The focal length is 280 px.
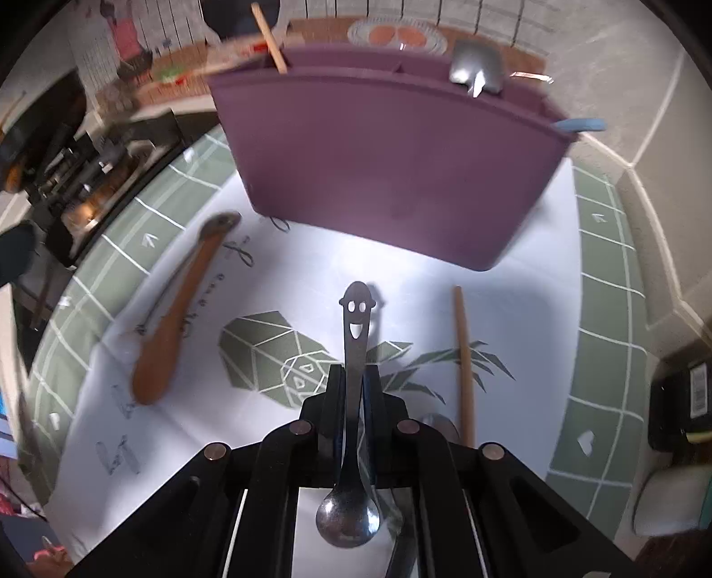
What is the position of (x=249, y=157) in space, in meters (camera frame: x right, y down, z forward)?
(-0.063, -0.079, 0.143)

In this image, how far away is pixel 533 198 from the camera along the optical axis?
107 mm

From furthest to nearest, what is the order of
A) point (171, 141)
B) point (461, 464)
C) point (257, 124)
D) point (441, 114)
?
point (171, 141) → point (257, 124) → point (441, 114) → point (461, 464)

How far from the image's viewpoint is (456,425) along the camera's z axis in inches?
4.76

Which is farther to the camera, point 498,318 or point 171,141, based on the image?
point 171,141

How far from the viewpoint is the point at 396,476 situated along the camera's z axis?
2.56 inches

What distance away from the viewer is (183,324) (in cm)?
14.8

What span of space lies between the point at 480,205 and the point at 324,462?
0.127 m

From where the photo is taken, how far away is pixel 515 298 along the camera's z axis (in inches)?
6.08

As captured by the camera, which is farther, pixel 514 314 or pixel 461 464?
pixel 514 314

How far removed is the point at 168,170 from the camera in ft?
0.692

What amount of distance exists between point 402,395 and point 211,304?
0.125 m

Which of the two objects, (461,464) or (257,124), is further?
(257,124)

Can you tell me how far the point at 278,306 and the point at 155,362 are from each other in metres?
0.087

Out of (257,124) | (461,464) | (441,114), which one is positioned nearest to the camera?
(461,464)

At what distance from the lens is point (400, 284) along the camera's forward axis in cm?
16.1

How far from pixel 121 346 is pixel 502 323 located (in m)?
0.249

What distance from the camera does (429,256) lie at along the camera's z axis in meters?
0.169

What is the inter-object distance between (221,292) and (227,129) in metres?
0.100

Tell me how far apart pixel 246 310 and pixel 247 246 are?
48mm

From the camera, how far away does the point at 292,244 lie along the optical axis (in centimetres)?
17.6

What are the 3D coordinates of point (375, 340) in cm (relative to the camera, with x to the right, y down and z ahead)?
(1.0, 2.7, 14.5)

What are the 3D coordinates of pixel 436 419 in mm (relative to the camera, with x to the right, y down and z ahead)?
(41, 65, 123)
